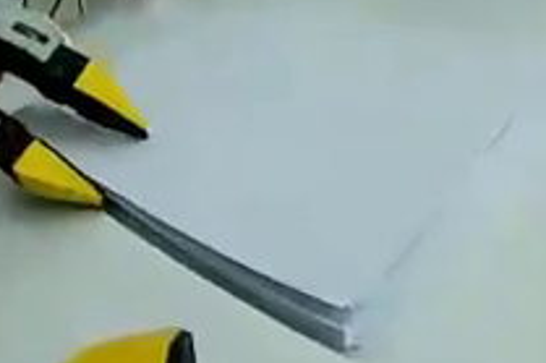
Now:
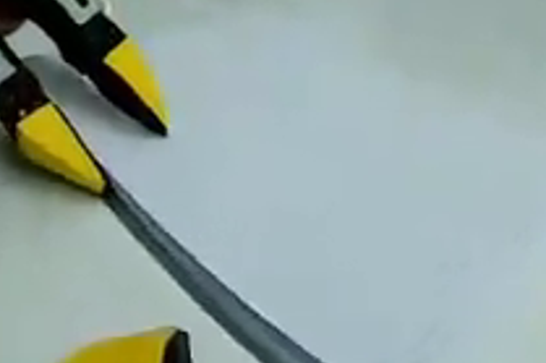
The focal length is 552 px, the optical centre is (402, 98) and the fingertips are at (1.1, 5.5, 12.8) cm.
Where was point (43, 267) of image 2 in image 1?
[56, 287]
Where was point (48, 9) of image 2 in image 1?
[14, 56]
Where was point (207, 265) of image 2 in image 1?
[195, 236]
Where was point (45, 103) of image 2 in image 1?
[32, 140]
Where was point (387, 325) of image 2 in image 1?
[362, 245]
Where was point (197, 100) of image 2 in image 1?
[173, 104]
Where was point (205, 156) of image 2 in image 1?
[187, 150]
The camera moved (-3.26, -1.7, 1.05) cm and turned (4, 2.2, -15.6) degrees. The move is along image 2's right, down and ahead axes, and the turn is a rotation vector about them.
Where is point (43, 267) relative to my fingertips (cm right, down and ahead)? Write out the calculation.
Same point in image 1: (56, 287)
Lens distortion: too large to triangulate
Estimated depth ≈ 17.4 cm
Right of the camera ≈ -14.0 cm
Down from the camera ≈ 6.6 cm
Offset = (right, down, depth) - fingertips = (-14.0, 6.6, 17.4) - (1.1, 5.5, 12.8) = (-15.1, 1.1, 4.6) cm
Would the fingertips close on that exact spot? no
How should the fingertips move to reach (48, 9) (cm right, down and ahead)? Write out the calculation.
Same point in image 1: (14, 56)
Lens distortion: too large to triangulate
Estimated depth ≈ 23.4 cm
Right of the camera ≈ -17.8 cm
Down from the camera ≈ -4.5 cm
Offset = (right, down, depth) - fingertips = (-17.8, -4.5, 23.4) - (1.1, 5.5, 12.8) = (-18.9, -10.0, 10.6) cm
Would the fingertips close on that exact spot? no
